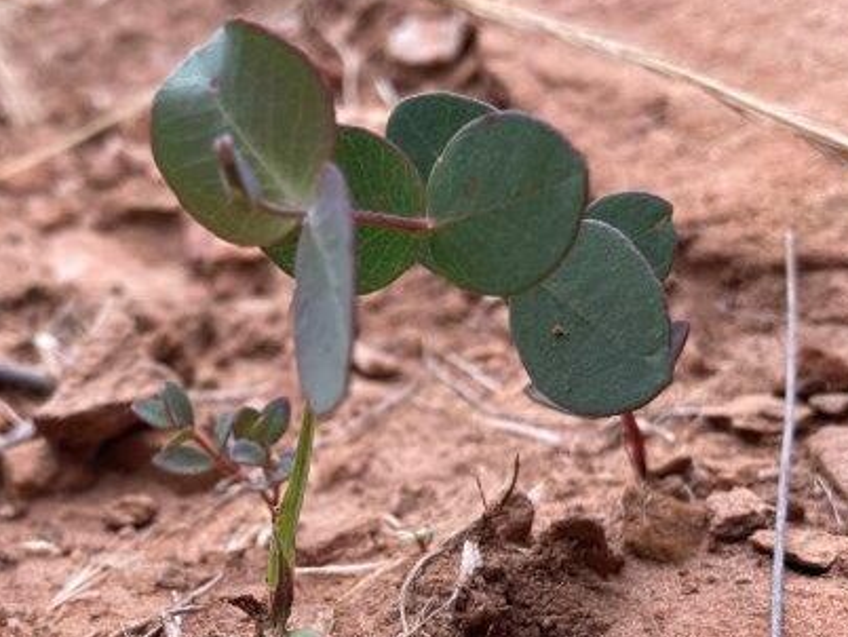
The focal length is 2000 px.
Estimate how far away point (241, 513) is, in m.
0.326
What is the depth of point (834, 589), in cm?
28.0
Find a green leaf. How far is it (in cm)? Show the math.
Pixel: (325, 296)
Edge pixels: (321, 414), (332, 165)
Size in pixels = sqrt((332 - 321)^2 + (414 - 165)^2) = 249 px
Real size: about 2.9 cm
Distance from the camera = focal length * real size / size in pixels = 2000 * 2.9 / 249 = 23.3 cm
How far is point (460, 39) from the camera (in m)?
0.448
